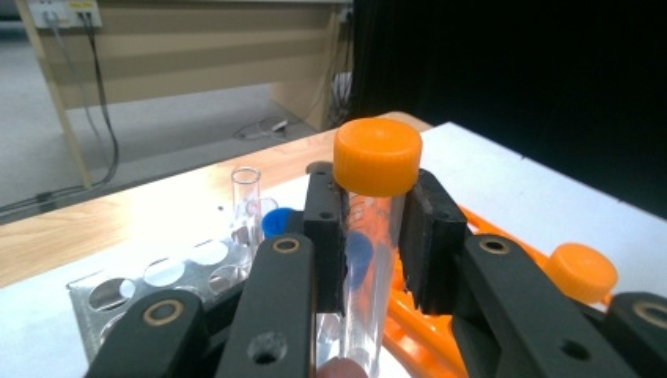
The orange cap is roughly 0.8 inches across.
